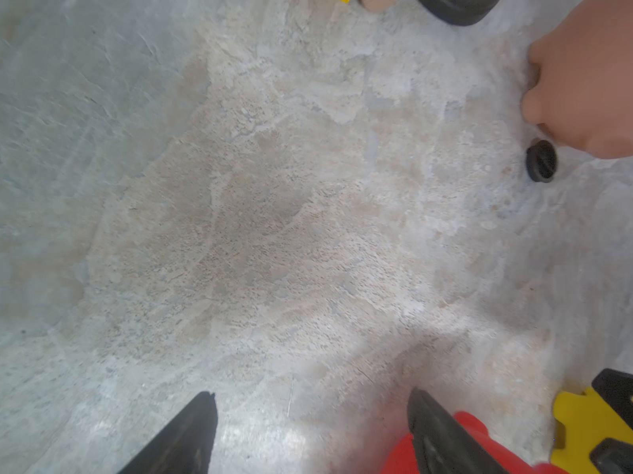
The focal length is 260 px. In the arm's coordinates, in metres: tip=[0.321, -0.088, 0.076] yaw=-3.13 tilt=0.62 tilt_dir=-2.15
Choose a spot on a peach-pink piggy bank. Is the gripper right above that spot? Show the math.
Peach-pink piggy bank: at (617, 94)
Spot straight below the gripper: (274, 345)
Offset right in the picture: about 0.210 m
Offset up in the picture: about 0.147 m
Picture right, in the arm's axes = (cos(yaw), sin(yaw)) = (cos(-3.13), sin(-3.13)) = (-1.000, -0.012)
Picture up, in the arm's axes = (-sin(yaw), cos(yaw)) = (0.012, -1.000)
Move = offset right * picture right + offset up * picture up = 0.210 * (-1.000, -0.012) + 0.147 * (0.012, -1.000) = (-0.208, -0.150) m
Target = tip + move = (0.321, -0.088) + (-0.208, -0.150) = (0.113, -0.238) m
Length of the move = sqrt((-0.208)^2 + (-0.150)^2) = 0.256 m
Lined up (within 0.02 m)? 0.256 >= 0.02, so no
